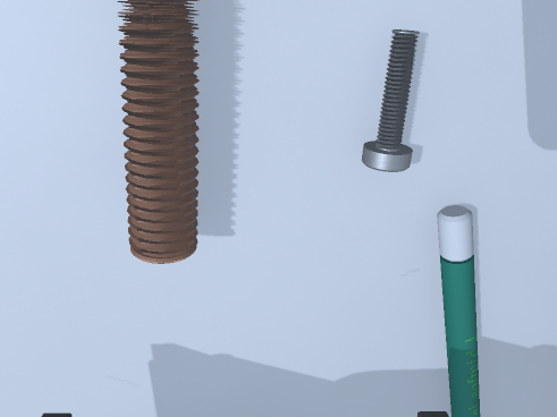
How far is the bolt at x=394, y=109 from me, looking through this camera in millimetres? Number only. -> 107
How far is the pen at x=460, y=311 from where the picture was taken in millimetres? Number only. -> 130
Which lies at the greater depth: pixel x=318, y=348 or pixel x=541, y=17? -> pixel x=318, y=348
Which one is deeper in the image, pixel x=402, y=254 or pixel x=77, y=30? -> pixel x=402, y=254
